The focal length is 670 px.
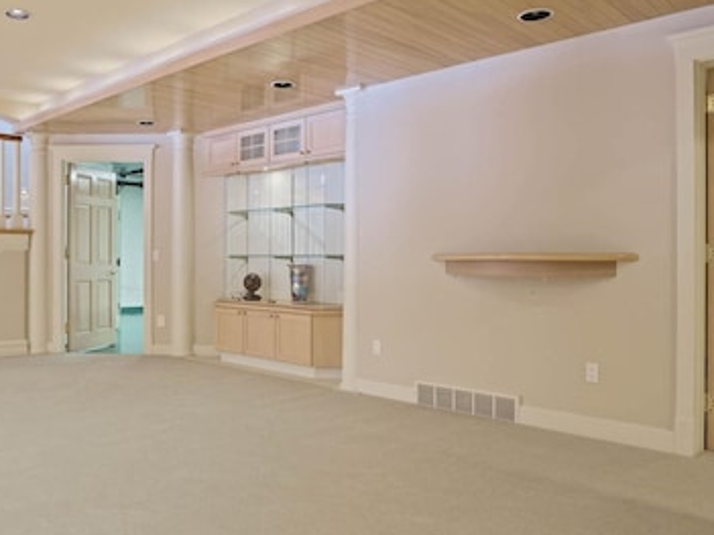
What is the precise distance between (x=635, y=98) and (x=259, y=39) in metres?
2.23

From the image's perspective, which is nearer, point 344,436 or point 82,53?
point 344,436

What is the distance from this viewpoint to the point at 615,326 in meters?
4.16

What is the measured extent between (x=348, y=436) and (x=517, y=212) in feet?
6.02

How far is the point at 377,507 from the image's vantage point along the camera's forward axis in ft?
9.31

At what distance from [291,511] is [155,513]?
1.80 feet

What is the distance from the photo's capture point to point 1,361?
20.8 ft

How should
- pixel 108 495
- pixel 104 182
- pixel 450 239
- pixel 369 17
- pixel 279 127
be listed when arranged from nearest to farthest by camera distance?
pixel 108 495, pixel 369 17, pixel 450 239, pixel 279 127, pixel 104 182

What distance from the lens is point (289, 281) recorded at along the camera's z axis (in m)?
6.73

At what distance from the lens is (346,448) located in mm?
3711

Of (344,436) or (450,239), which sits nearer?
(344,436)

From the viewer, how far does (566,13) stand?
3822 mm

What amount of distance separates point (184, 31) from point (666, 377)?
3920mm

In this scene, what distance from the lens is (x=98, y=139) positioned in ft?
23.5

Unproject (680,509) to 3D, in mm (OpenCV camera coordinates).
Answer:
(1341, 1016, 3015)

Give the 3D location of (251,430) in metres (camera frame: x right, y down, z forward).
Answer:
(-0.65, 0.98, 4.02)

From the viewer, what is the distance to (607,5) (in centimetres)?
374

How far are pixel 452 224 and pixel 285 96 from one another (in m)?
1.84

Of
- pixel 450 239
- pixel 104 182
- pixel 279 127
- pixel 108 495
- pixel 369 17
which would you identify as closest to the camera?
pixel 108 495

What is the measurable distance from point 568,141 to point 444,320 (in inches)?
57.4

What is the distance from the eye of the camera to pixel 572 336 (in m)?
4.31

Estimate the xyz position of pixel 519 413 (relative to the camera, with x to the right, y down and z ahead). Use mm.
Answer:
(1031, 945, 4515)

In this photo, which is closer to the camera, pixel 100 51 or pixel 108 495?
pixel 108 495
